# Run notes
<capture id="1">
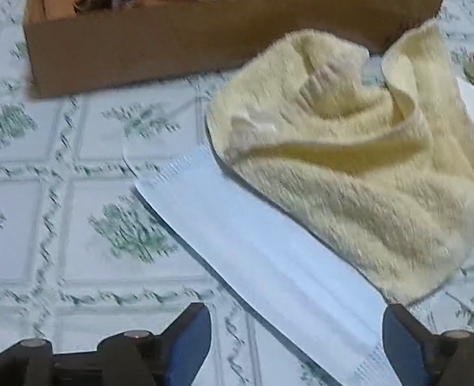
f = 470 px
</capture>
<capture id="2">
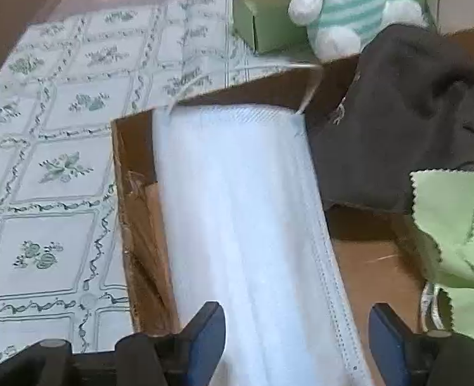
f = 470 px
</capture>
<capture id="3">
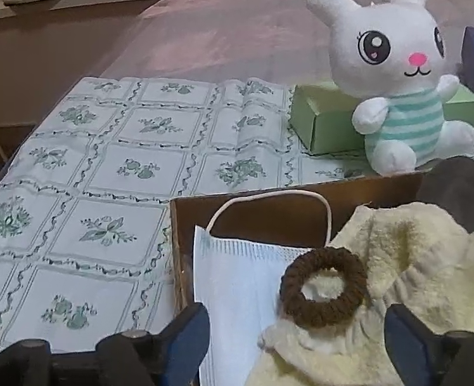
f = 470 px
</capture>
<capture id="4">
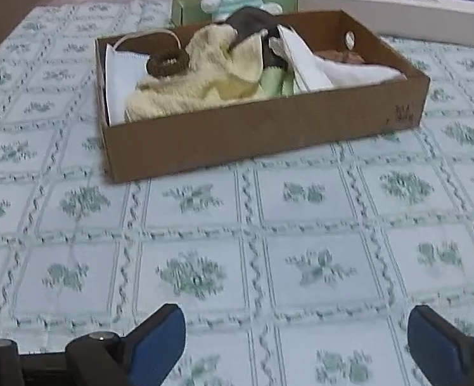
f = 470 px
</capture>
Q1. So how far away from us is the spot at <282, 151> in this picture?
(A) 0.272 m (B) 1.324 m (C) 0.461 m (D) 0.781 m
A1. (C)

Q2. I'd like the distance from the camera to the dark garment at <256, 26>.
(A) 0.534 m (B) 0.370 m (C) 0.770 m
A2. (A)

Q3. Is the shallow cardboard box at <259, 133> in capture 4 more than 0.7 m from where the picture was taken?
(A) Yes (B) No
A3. (B)

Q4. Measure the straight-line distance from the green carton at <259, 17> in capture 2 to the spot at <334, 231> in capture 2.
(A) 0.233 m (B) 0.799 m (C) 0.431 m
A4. (A)

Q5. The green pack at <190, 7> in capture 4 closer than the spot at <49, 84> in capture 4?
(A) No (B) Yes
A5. (A)

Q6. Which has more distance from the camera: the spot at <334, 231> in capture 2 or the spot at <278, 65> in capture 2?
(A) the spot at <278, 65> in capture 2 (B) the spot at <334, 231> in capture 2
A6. (A)

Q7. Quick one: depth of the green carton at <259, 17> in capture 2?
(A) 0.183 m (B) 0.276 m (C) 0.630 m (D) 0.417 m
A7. (D)

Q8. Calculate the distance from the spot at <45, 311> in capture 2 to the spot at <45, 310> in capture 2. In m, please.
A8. 0.001 m

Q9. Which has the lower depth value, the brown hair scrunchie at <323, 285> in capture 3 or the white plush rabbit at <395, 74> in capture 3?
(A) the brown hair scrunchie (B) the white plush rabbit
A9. (A)

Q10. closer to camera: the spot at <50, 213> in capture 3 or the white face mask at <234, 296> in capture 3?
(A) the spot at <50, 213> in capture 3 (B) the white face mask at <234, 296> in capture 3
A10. (B)

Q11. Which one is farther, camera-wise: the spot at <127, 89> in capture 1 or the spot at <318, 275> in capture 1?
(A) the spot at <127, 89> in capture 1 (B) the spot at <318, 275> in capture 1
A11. (A)

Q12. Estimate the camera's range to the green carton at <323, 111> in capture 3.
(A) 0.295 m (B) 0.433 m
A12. (B)

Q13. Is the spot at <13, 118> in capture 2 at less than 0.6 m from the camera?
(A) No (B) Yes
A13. (B)

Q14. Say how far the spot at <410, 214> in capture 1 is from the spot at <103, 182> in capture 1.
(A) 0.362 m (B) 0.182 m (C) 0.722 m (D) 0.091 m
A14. (B)

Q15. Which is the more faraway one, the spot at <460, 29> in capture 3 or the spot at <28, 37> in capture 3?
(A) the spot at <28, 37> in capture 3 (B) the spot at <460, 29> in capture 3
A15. (A)

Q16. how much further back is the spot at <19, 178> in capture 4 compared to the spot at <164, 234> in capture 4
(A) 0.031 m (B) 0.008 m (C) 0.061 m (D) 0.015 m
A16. (C)

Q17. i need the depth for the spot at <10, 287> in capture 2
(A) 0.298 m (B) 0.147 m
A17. (A)

